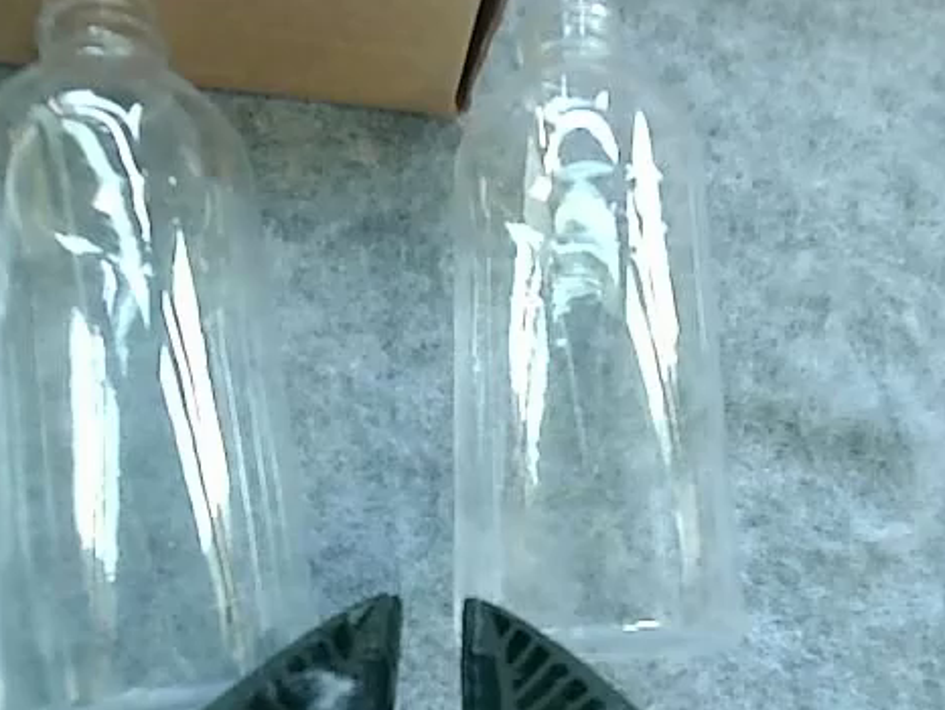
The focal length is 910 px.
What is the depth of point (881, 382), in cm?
17.6
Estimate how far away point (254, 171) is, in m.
0.165
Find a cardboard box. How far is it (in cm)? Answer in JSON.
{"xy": [349, 35], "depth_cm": 15.8}
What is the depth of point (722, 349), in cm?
17.2
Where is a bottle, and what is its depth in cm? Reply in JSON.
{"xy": [593, 508], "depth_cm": 15.9}
